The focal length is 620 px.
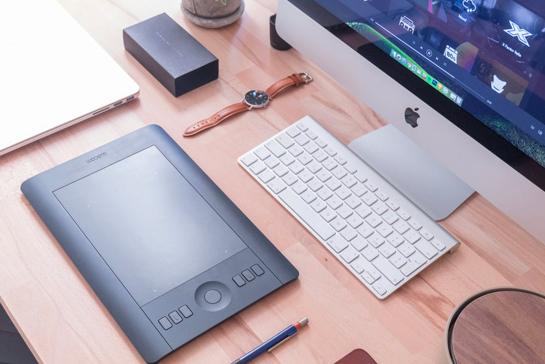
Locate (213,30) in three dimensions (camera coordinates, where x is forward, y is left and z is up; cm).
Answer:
(119, 11, 29)

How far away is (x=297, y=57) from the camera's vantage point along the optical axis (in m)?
1.15

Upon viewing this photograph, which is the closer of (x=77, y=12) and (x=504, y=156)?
(x=504, y=156)

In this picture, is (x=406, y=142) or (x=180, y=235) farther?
(x=406, y=142)

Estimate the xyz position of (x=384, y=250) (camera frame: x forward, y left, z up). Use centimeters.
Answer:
(86, -15, -9)

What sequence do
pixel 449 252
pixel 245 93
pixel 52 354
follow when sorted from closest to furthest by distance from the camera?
pixel 52 354 → pixel 449 252 → pixel 245 93

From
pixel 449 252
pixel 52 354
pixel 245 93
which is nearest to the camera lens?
pixel 52 354

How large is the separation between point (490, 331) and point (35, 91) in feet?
2.50

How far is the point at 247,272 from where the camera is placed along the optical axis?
2.69 ft

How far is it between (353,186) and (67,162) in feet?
1.40

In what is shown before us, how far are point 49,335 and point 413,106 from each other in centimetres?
57

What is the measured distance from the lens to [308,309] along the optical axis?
0.81 meters

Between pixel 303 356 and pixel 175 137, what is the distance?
1.37 feet

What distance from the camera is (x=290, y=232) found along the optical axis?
2.91 feet

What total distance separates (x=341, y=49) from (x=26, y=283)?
557 mm

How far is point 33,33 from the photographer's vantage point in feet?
3.60

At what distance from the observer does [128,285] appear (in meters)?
0.79

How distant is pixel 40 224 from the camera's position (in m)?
0.87

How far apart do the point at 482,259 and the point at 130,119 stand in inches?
23.0

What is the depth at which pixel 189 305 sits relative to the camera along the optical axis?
78 centimetres

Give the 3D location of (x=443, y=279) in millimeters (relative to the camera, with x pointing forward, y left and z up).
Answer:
(854, -233, -133)

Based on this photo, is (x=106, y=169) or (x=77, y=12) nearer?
(x=106, y=169)

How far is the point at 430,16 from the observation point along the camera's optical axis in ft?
2.61
